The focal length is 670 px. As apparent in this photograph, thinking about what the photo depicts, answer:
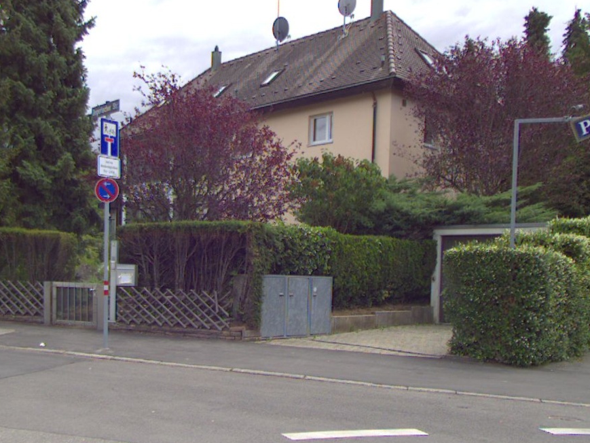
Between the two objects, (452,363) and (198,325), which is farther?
(198,325)

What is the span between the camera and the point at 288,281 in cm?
1396

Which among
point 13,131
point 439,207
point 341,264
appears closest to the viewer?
point 341,264

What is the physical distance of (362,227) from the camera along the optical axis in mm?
17546

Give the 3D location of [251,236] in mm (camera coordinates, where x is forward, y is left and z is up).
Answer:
(13226, 882, -289)

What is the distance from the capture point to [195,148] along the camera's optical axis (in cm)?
1813

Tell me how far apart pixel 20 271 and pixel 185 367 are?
264 inches

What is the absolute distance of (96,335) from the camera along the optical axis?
12.4m

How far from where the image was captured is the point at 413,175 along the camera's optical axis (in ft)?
68.8

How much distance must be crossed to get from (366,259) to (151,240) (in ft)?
17.1

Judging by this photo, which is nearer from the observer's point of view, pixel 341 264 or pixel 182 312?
pixel 182 312

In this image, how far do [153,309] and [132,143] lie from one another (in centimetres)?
599

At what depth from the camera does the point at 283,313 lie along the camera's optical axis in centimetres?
1388

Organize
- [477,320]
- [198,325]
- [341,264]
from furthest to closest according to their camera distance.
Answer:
1. [341,264]
2. [198,325]
3. [477,320]

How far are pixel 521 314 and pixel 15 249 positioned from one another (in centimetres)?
1071

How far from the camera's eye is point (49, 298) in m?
14.0

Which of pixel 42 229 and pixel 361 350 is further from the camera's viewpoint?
pixel 42 229

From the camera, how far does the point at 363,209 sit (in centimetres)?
1784

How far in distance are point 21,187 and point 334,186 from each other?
8.17m

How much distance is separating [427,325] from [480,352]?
4.14 meters

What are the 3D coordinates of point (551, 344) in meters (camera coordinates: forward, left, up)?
(12.64, -4.59, -2.16)

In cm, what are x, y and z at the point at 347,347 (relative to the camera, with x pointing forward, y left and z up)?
(1219, -93, -220)

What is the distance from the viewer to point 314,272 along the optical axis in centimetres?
1490
